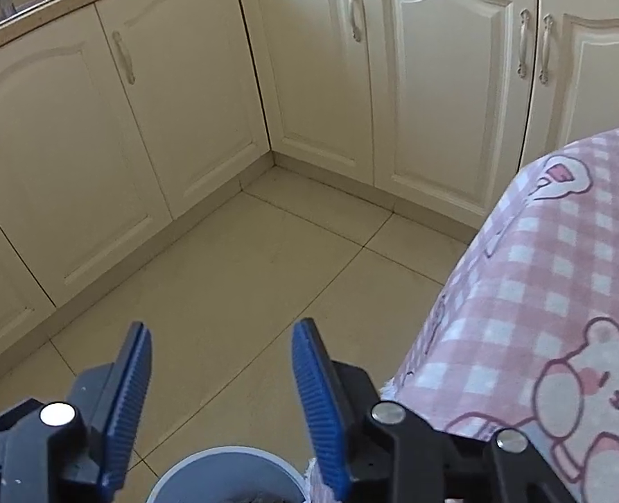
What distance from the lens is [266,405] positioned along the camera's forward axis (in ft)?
2.888

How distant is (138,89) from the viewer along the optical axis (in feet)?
3.027

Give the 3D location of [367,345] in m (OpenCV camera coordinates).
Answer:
(0.139, 0.216, 0.970)

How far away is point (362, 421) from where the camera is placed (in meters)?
0.084

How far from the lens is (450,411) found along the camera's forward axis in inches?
6.09

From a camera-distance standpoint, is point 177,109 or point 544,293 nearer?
point 544,293

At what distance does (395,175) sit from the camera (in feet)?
3.794

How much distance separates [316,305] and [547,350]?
0.910 metres

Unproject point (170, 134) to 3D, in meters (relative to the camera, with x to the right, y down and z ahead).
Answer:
(-0.362, -0.313, 1.063)

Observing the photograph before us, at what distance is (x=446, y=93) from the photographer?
2.921ft

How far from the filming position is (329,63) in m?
1.034

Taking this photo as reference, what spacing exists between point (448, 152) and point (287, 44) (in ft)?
1.690

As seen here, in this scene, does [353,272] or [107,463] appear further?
[353,272]

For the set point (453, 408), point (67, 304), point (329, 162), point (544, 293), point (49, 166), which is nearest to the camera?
point (453, 408)

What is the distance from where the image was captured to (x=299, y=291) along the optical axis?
1.096m

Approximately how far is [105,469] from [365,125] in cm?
112.2

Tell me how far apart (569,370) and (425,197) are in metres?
1.019

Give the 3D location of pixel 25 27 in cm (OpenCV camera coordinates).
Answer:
(-54.7, -45.2, 62.7)

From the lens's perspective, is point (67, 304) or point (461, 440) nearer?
point (461, 440)

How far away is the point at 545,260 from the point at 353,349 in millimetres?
805

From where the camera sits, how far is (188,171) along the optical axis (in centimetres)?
117.1

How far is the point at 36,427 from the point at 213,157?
4.035ft

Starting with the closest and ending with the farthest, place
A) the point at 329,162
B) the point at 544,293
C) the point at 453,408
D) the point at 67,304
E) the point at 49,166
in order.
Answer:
1. the point at 453,408
2. the point at 544,293
3. the point at 49,166
4. the point at 67,304
5. the point at 329,162
